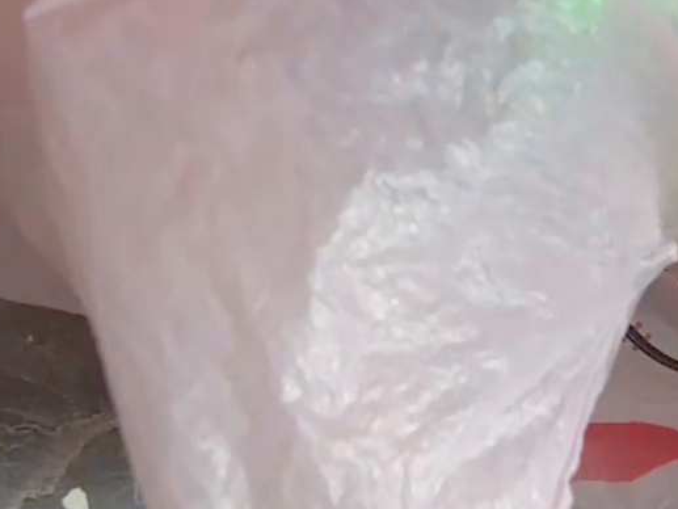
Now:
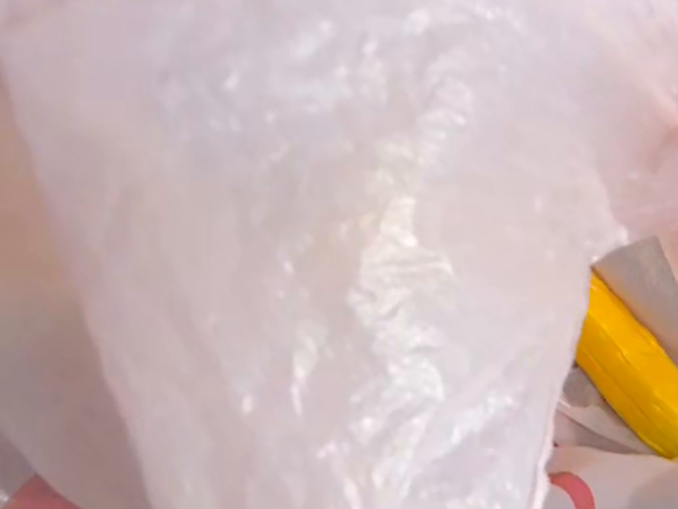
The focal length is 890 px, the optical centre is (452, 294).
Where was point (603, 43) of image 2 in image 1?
moved
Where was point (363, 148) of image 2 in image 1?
moved
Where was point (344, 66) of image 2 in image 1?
moved
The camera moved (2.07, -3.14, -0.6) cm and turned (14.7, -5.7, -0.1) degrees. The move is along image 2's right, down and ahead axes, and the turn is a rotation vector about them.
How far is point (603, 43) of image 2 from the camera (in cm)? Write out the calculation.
In image 1: it moved, so can't triangulate
Depth by eye ≈ 11.3 cm
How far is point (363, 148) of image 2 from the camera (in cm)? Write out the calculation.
In image 1: it moved, so can't triangulate
Depth by eye ≈ 9.6 cm
